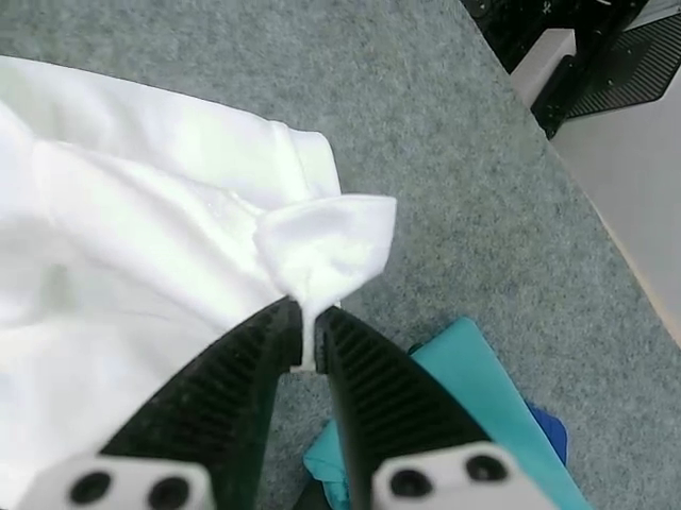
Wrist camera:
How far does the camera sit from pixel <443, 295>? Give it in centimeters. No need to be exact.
I'd estimate 31 centimeters.

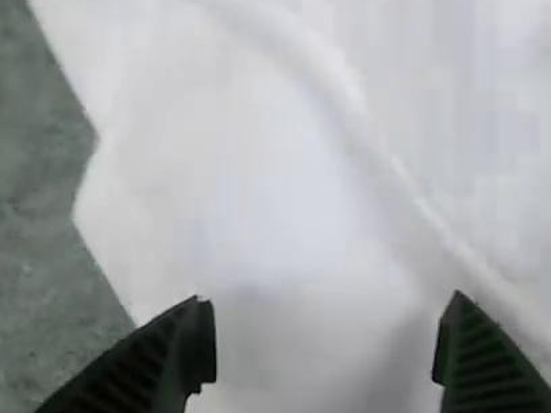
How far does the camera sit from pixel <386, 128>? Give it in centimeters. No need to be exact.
I'd estimate 13 centimeters.

